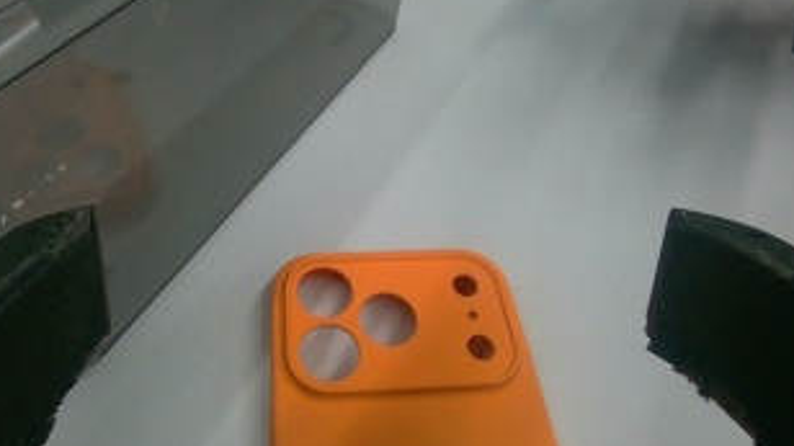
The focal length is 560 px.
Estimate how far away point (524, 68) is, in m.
0.262
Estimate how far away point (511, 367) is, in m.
0.156
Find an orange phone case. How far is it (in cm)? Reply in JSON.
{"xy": [416, 426], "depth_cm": 14.7}
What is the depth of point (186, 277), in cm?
18.5
